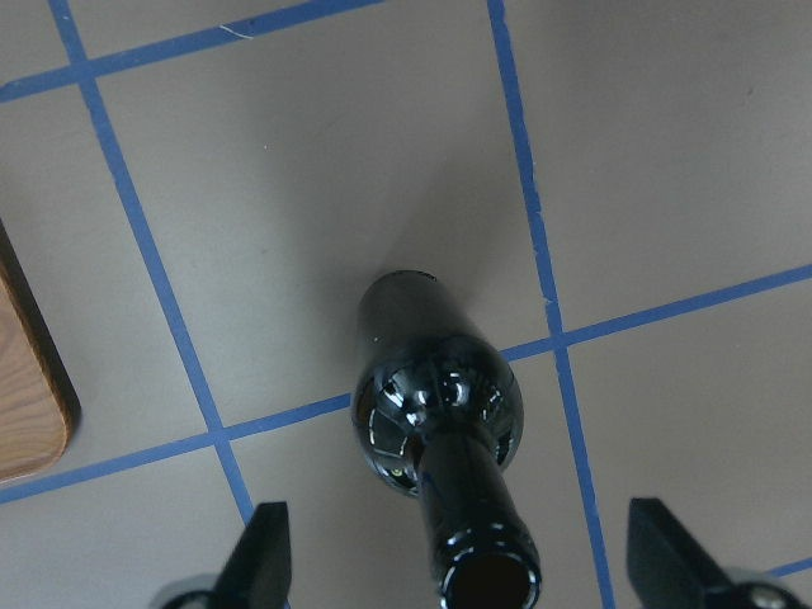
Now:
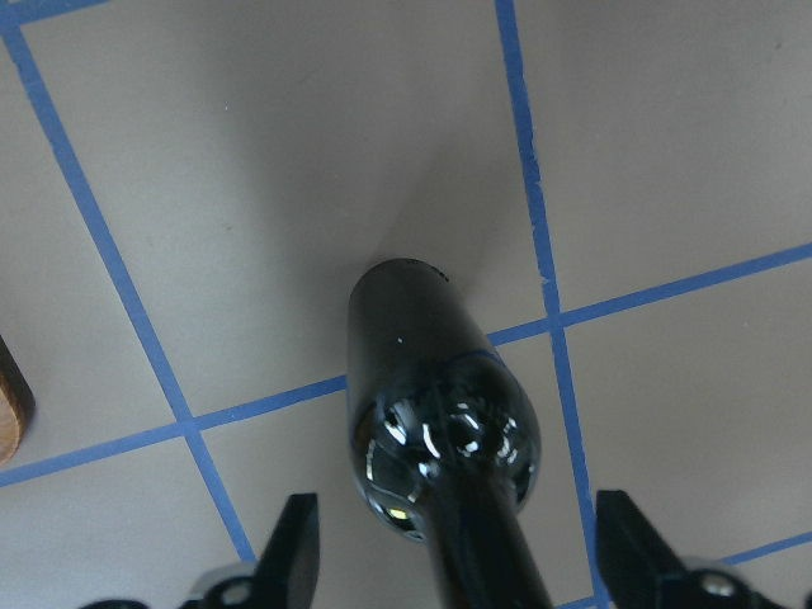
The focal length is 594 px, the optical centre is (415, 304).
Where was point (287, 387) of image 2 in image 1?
[310, 400]
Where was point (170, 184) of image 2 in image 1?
[214, 212]
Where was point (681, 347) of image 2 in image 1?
[679, 366]
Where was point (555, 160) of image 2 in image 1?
[553, 192]
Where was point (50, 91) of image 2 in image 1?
[116, 132]
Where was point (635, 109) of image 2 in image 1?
[624, 147]
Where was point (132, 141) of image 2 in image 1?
[183, 175]
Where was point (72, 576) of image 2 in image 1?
[103, 584]
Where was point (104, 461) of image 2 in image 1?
[140, 468]
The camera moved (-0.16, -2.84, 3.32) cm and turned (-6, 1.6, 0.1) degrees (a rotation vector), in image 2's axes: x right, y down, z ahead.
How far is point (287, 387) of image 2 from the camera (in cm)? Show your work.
Same point in image 1: (310, 400)
Lens distortion: small
Without the rotation = (310, 400) rotated by (6, -1.6, -0.1) degrees = (294, 338)
Shift in y = 338 - 387 = -49 px
Pixels from centre = 338 - 304 = 34 px
Depth = (focal length · move down - pixels from centre · move ahead) / shift = (594 · (-2.84) - 34 · 3.32) / (-49) = (-1686.96 - 112.88) / (-49) = -1799.84 / (-49) = 36.7 cm
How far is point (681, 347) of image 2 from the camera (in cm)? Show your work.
Same point in image 1: (679, 366)
Lens distortion: small
Without the rotation = (679, 366) rotated by (6, -1.6, -0.1) degrees = (658, 303)
Shift in y = 303 - 347 = -44 px
Pixels from centre = 303 - 304 = -1 px
Depth = (focal length · move down - pixels from centre · move ahead) / shift = (594 · (-2.84) - (-1) · 3.32) / (-44) = (-1686.96 - (-3.32)) / (-44) = -1683.64 / (-44) = 38.3 cm
